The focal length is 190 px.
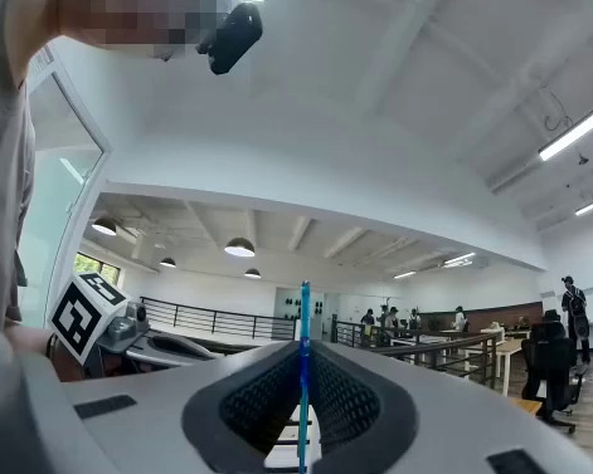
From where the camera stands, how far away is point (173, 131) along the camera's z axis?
5.548ft

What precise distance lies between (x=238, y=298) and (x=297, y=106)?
19.465ft

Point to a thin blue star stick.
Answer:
(305, 369)

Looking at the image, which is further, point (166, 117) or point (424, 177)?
point (424, 177)

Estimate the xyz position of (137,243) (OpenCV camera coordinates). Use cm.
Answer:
(-382.2, 9.0, 388.5)

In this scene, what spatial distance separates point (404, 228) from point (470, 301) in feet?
16.68

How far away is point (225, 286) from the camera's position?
6.33 meters

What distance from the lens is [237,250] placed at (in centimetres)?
307.5

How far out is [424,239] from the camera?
6.312ft

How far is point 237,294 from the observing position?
629.0 centimetres

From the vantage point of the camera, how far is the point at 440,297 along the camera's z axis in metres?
5.09

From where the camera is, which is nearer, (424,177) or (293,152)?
(293,152)

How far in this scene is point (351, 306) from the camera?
581.2 cm

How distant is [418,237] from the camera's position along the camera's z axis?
1.89 metres

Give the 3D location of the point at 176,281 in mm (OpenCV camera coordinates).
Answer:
(-4260, 1498, 6075)

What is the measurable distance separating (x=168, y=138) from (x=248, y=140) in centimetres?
83.6

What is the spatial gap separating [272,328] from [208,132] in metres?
6.31
